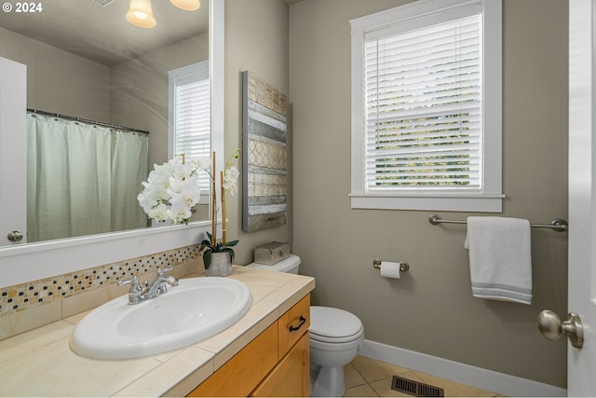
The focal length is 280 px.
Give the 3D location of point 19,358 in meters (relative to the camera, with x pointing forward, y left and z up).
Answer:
(0.68, 0.68, -0.39)

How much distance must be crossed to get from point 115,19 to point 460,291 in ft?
7.31

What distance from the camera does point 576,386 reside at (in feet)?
1.89

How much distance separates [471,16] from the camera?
67.0 inches

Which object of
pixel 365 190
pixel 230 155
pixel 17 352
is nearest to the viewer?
pixel 17 352

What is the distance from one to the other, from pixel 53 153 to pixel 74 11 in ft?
1.63

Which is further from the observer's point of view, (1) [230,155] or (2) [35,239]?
(1) [230,155]

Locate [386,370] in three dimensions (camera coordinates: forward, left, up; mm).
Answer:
(1868, -584, -1136)

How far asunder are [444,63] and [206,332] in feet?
6.44

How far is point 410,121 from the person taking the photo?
73.7 inches

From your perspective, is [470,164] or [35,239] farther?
[470,164]

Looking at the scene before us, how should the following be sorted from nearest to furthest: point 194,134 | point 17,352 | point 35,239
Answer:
1. point 17,352
2. point 35,239
3. point 194,134

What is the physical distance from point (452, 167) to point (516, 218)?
1.45 ft

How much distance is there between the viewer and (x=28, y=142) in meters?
0.84

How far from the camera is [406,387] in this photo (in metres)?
1.71

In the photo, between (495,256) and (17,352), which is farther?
(495,256)

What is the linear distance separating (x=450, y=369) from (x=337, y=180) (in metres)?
1.42

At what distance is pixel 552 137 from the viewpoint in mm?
1534

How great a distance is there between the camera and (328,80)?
2.10 meters

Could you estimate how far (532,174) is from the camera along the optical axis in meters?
1.58

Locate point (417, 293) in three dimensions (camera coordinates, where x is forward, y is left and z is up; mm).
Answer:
(1864, -792, -622)

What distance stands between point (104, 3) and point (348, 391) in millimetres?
2223

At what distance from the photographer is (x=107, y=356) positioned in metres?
0.66
